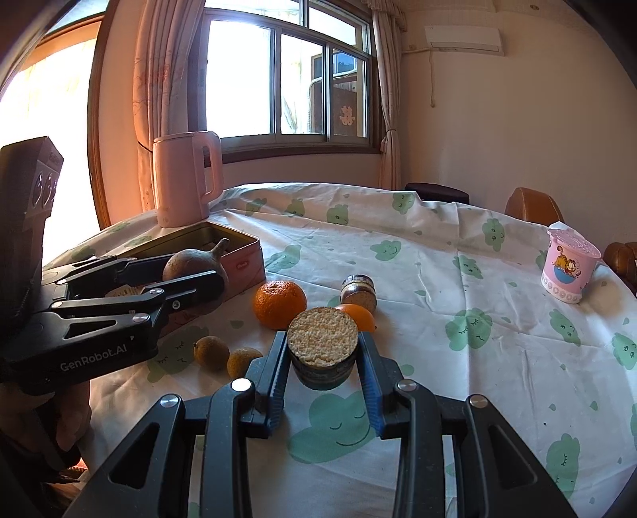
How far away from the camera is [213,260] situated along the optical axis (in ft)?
0.51

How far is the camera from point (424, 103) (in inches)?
74.15

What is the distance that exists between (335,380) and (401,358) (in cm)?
9.3

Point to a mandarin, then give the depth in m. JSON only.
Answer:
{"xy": [280, 304], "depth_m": 0.195}

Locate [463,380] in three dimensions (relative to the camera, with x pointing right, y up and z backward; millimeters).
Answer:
(105, -78, -146)

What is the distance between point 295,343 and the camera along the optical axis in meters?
0.10

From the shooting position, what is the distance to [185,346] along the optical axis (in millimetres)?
182

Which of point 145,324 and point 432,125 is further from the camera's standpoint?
point 432,125

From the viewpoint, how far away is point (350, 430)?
12.5 cm

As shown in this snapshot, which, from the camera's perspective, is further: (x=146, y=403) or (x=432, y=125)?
(x=432, y=125)

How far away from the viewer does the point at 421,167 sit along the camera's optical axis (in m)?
2.25

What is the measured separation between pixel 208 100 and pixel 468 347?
5.054ft

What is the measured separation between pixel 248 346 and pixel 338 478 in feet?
0.41

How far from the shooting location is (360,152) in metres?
1.96

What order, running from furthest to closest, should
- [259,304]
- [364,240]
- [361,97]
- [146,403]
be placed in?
[361,97], [364,240], [259,304], [146,403]

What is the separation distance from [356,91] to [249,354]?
2492mm

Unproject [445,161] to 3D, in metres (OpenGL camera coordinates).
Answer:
(1.253, 1.132, -2.045)

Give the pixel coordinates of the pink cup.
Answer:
[569,267]

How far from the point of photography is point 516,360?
155mm
